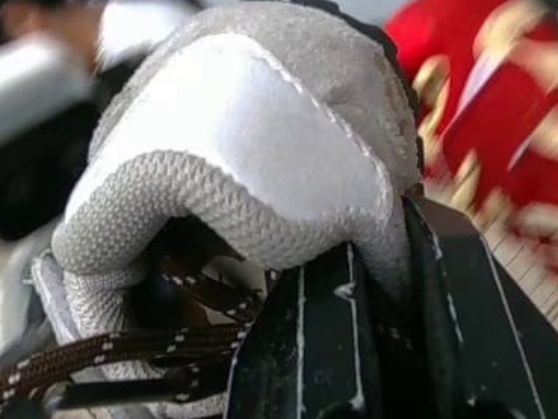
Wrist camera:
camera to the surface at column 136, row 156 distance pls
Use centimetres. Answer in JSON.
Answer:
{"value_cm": 7.1}
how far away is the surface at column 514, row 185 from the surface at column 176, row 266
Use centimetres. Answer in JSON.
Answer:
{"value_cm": 13.7}
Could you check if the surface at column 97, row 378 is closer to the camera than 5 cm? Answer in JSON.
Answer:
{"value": false}
